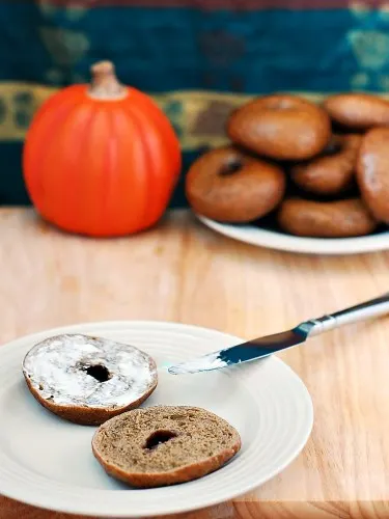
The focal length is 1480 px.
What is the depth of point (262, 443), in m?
1.000
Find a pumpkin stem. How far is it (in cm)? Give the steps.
Location: (106, 82)
Opposite edges: (96, 63), (114, 100)
Apparent size = sqrt((114 - 96)^2 + (100 - 63)^2) = 41 px
True size: about 3.9 cm
Depth = focal length * true size / apparent size = 1480 * 3.9 / 41 = 140.8 cm
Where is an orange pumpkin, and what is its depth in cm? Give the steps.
Location: (102, 159)
Opposite edges: (91, 70), (110, 234)
Apparent size = sqrt((110 - 91)^2 + (234 - 70)^2) = 165 px
True size: about 15.7 cm
Depth = focal length * true size / apparent size = 1480 * 15.7 / 165 = 140.8 cm
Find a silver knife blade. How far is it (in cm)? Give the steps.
Location: (244, 351)
Opposite edges: (170, 373), (312, 325)
Apparent size = sqrt((312 - 170)^2 + (373 - 325)^2) = 150 px
True size: about 11.1 cm
Depth = focal length * true size / apparent size = 1480 * 11.1 / 150 = 109.5 cm
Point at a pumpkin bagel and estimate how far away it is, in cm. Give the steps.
Location: (280, 127)
Opposite edges: (227, 123), (330, 131)
Apparent size = sqrt((330 - 227)^2 + (131 - 123)^2) = 103 px
True size: about 9.5 cm
Depth = focal length * true size / apparent size = 1480 * 9.5 / 103 = 136.5 cm
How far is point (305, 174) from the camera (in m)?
1.373
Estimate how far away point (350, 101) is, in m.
1.415
